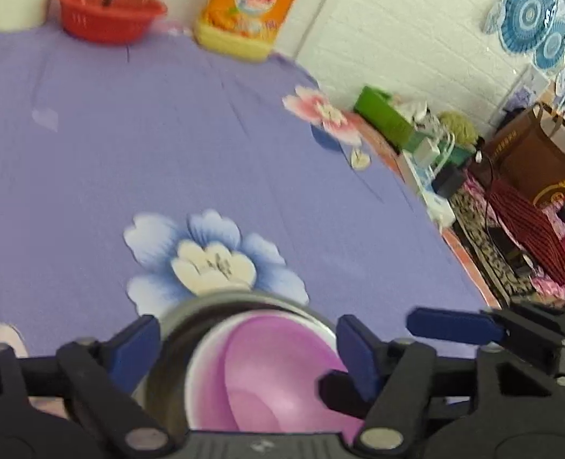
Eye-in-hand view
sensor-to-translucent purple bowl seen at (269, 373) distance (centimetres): 22.1
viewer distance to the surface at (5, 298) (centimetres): 19.8
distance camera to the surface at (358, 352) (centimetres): 11.9
